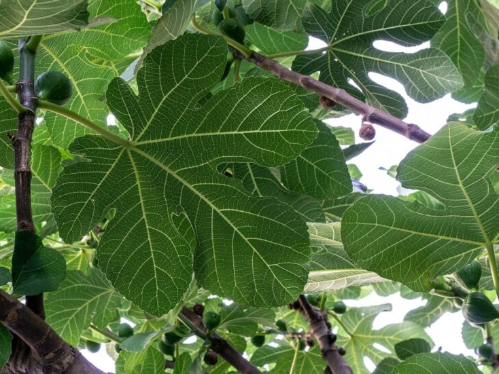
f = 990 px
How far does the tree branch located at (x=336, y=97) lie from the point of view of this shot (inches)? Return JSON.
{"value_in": 31}

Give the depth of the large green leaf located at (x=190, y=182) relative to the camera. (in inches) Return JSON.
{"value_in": 28}

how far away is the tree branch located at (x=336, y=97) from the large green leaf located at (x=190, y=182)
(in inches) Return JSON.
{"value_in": 7}

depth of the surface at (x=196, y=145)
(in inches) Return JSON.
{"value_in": 28}

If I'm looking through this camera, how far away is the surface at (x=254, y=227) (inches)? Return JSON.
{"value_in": 27}

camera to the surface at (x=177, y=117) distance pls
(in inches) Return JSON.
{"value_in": 28}

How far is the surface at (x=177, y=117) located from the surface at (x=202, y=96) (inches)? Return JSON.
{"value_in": 1}

